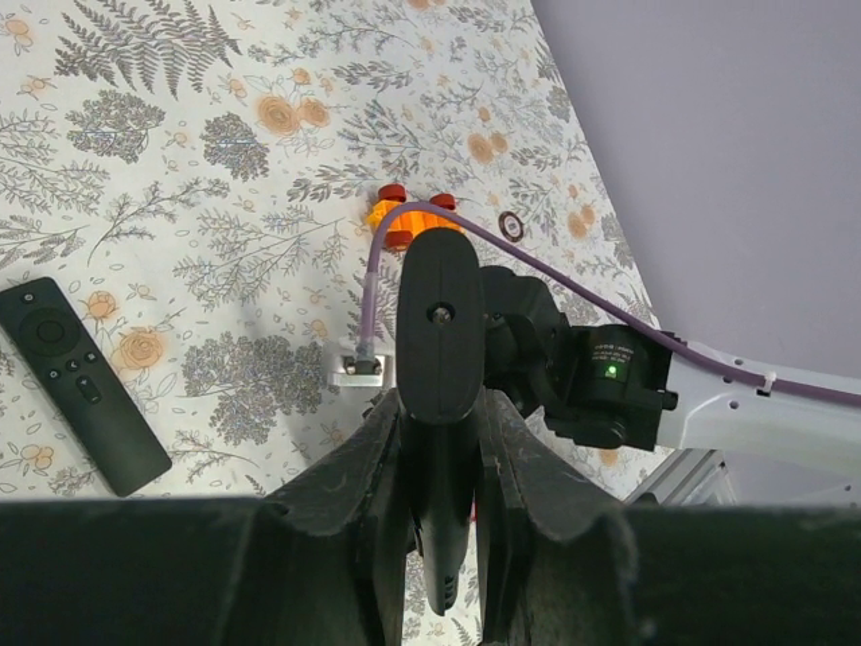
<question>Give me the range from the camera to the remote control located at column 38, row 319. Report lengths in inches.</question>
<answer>about 14.4 in</answer>
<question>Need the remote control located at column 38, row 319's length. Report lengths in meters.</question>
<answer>about 0.148 m</answer>
